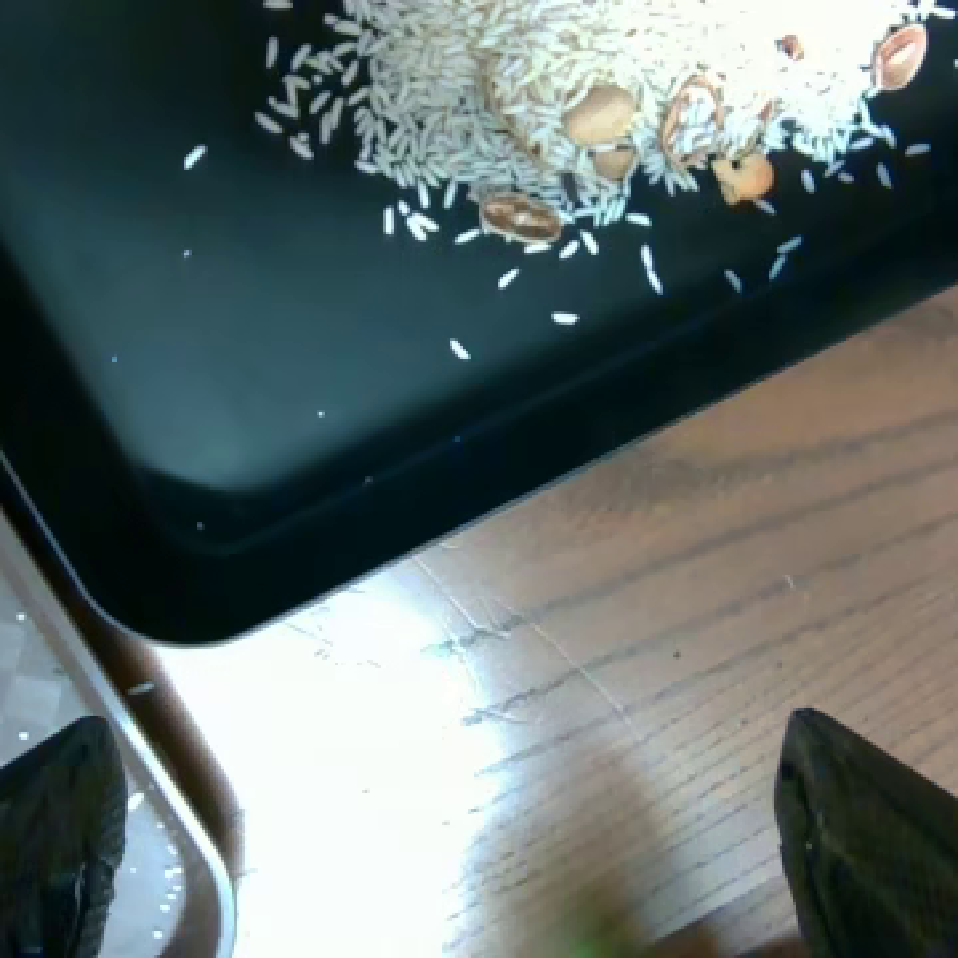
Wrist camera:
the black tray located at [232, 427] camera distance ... 0.216 m
